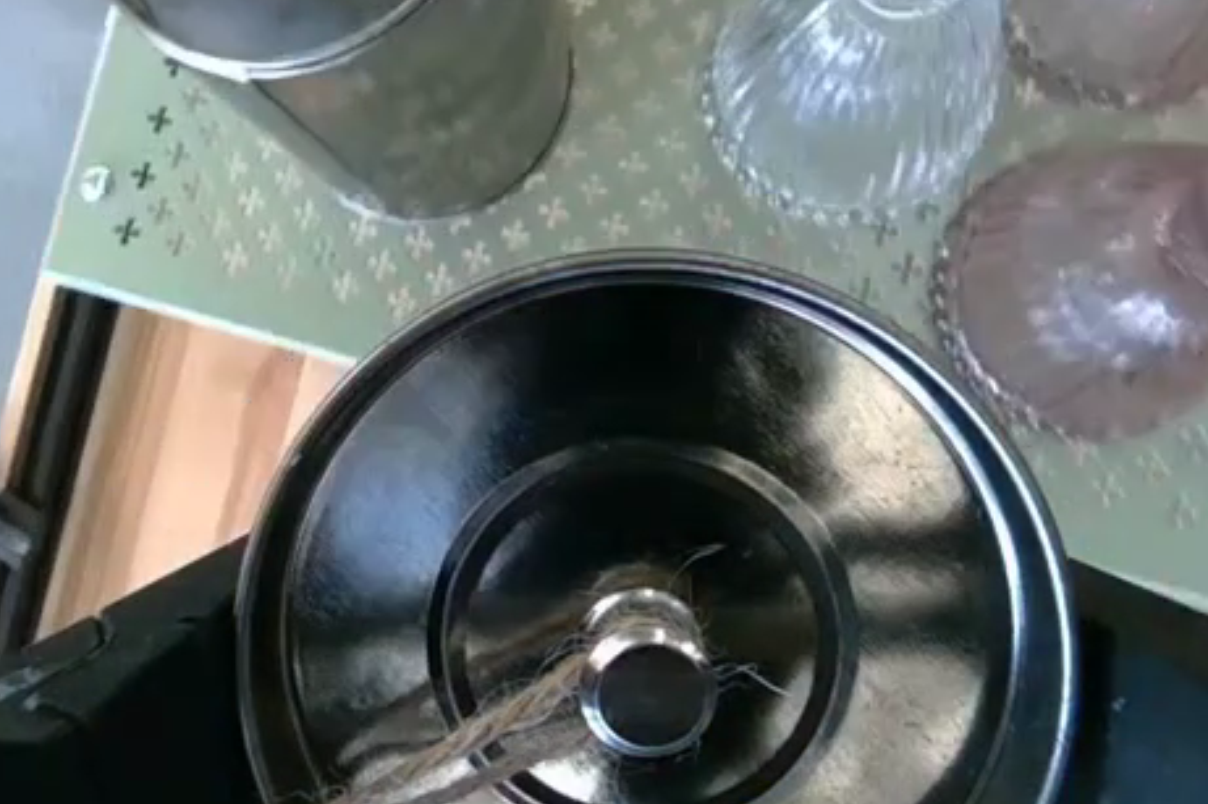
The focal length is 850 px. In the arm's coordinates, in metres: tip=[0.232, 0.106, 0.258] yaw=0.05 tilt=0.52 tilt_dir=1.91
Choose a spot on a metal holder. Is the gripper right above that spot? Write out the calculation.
Metal holder: pixel (648, 603)
Going straight down, the gripper lands at: (629, 571)
Gap right in the image ≈ 0.004 m
Gap up in the image ≈ -0.002 m
Image right, in the arm's axes = (cos(yaw), sin(yaw)) = (cos(0.05), sin(0.05)) = (0.999, 0.050)
Image up, in the arm's axes = (-sin(yaw), cos(yaw)) = (-0.050, 0.999)
Move = gap right × image right + gap up × image up = 0.004 × (0.999, 0.050) + (-0.002) × (-0.050, 0.999) = (0.004, -0.002) m
Target = tip + move = (0.232, 0.106) + (0.004, -0.002) = (0.236, 0.104) m
Distance to move = √(0.004² + (-0.002)²) = 0.004 m
Lined up (within 0.02 m)? 0.004 < 0.02, so yes
